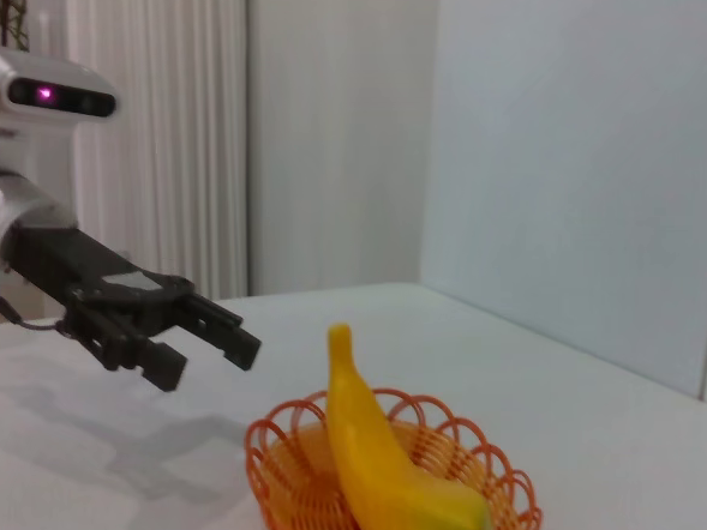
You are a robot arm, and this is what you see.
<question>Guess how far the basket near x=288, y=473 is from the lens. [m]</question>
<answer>0.374 m</answer>
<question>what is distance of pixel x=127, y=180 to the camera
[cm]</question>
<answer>166.3 cm</answer>
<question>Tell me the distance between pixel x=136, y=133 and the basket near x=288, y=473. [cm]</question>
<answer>142.2 cm</answer>
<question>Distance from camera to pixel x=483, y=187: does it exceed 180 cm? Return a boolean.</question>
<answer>false</answer>
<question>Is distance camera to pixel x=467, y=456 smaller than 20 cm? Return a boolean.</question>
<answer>false</answer>
